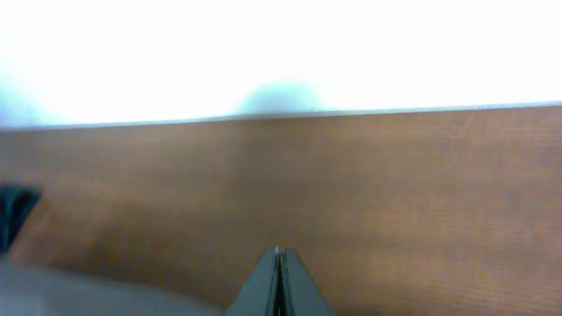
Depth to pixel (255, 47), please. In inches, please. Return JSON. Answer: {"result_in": 8.5}
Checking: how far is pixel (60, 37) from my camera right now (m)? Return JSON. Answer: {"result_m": 0.261}
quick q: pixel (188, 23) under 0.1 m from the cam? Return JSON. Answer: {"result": false}
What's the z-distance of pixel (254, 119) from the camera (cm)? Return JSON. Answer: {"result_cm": 28.2}
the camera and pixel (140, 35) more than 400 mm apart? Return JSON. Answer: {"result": false}
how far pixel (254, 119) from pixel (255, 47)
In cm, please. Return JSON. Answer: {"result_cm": 8.1}
